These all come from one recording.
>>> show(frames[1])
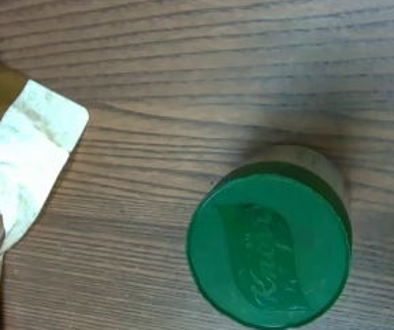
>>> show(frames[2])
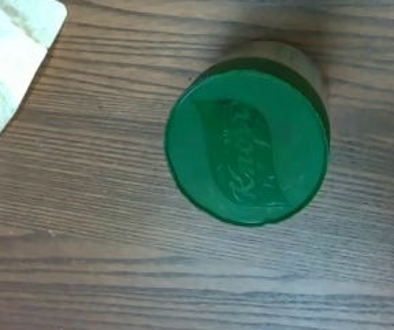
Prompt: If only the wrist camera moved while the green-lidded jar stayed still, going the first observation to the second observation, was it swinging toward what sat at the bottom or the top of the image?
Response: the bottom

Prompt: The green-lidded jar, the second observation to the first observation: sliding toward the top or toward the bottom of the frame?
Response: toward the bottom

